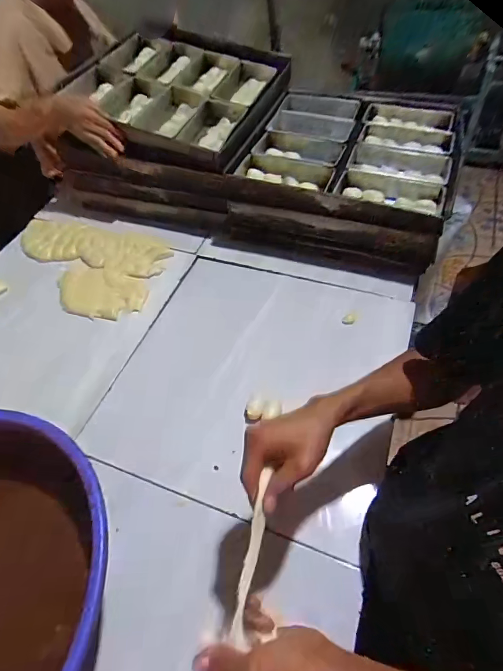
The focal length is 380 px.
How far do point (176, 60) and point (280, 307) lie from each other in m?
0.862

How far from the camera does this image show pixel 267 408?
0.647 metres

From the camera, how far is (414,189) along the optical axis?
31.52 inches

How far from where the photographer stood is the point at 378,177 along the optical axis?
0.811 meters

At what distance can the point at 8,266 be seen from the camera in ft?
3.057

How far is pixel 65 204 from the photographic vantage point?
1.093 m

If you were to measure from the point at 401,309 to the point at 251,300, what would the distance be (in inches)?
12.95

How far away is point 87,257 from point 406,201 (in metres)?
0.739

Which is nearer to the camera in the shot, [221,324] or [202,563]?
[202,563]

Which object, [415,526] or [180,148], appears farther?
[180,148]

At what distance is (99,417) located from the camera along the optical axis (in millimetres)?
814

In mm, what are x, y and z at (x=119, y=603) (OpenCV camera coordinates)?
(-181, 368, 523)

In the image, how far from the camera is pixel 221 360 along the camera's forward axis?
87.3 cm

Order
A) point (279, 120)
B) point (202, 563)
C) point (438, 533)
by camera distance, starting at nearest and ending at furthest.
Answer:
point (438, 533) → point (202, 563) → point (279, 120)

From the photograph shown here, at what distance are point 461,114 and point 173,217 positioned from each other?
73.6cm

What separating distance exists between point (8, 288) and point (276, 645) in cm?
90.1

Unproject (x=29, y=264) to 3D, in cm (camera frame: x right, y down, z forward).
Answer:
(-54.9, -17.5, 93.8)

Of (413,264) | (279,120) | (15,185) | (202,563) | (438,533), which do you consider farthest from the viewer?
(15,185)

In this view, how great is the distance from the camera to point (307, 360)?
892 millimetres

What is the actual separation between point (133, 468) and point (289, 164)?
0.766 meters

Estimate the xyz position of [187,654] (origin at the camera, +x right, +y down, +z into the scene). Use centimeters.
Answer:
(-8.7, 43.0, 51.2)

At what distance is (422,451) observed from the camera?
543mm

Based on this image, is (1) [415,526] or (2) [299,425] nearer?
(2) [299,425]
